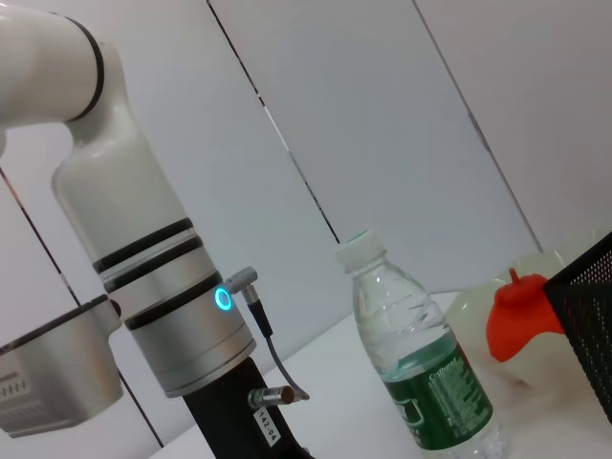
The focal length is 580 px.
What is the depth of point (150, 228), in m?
0.334
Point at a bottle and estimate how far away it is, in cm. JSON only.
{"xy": [421, 374], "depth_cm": 37.8}
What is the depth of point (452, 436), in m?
0.381
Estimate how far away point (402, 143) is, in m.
0.741
